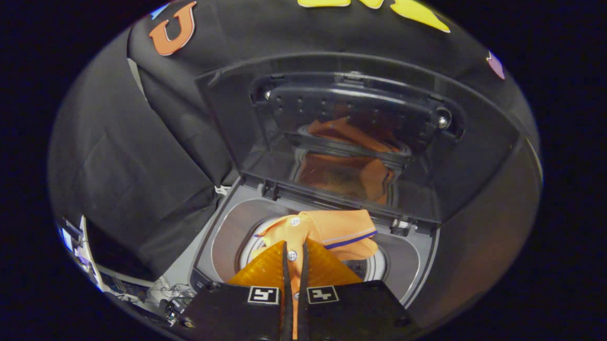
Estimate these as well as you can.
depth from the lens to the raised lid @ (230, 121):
17.9 cm
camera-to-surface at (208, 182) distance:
101.5 cm
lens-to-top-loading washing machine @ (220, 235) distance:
22.0 cm
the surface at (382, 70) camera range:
8.2 cm
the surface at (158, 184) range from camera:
69.5 cm
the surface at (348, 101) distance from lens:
10.9 cm
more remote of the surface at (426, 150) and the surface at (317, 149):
the surface at (317, 149)
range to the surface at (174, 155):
73.7 cm
